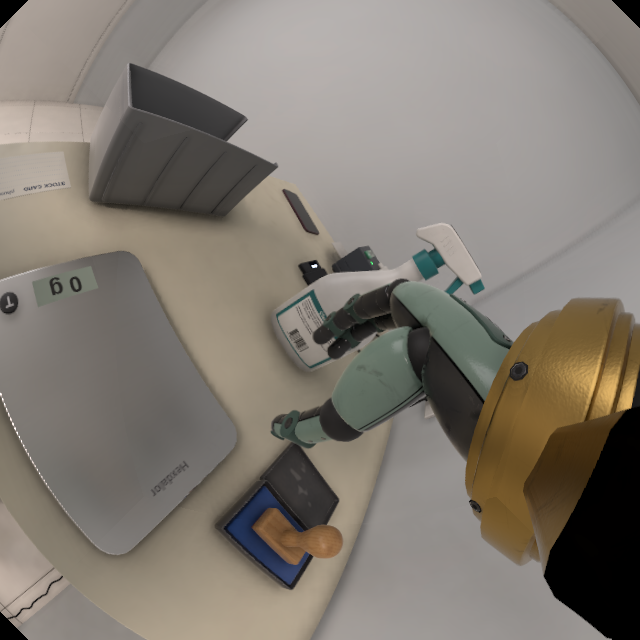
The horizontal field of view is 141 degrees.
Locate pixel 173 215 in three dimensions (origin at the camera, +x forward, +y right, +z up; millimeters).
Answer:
(296, -199, 142)

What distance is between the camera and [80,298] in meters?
0.15

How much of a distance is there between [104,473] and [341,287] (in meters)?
0.30

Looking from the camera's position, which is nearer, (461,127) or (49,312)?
(49,312)

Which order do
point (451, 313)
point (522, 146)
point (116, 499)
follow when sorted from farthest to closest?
point (522, 146), point (116, 499), point (451, 313)

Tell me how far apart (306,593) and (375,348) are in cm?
31.1

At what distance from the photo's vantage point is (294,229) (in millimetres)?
585

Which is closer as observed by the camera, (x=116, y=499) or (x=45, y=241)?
(x=116, y=499)

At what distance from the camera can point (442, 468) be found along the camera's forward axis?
324 mm

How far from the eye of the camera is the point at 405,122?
751mm

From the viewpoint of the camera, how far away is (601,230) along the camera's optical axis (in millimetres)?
526

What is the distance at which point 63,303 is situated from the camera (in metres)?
0.13

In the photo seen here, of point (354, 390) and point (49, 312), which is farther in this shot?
point (49, 312)

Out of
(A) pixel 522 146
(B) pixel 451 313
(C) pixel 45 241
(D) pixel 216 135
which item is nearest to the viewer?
(B) pixel 451 313

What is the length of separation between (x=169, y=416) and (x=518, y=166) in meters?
1.16

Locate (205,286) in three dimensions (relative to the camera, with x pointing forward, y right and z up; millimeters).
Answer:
(296, -140, 41)

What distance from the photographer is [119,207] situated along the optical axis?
0.23 meters

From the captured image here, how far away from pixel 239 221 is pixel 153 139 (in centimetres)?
24.2

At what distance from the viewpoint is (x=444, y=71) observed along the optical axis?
1.980 feet

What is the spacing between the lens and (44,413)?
9.4 centimetres

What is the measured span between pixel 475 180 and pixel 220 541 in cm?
111.2

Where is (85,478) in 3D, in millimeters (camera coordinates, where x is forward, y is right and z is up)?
(99, -155, -105)

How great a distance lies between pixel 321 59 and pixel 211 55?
798mm
